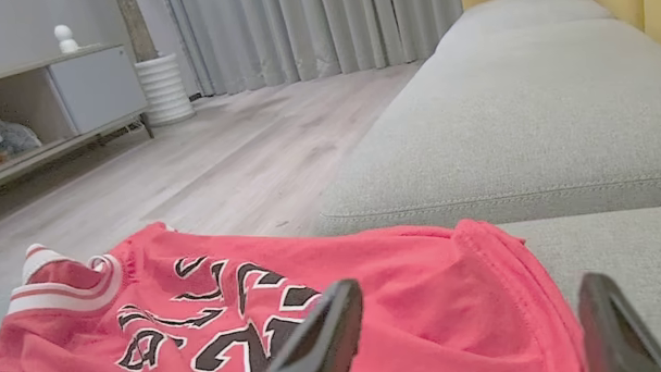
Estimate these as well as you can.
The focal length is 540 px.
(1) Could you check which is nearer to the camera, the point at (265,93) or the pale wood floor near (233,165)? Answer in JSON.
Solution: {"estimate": "pale wood floor near (233,165)"}
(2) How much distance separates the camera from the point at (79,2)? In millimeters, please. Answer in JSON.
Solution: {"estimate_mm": 3357}
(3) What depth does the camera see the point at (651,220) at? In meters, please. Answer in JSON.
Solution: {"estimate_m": 0.331}
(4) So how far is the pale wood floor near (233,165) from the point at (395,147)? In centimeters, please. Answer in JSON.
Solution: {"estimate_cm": 164.1}
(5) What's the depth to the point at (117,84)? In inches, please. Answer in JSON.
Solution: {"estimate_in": 117.5}
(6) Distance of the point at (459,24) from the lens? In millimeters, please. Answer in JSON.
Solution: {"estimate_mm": 2073}
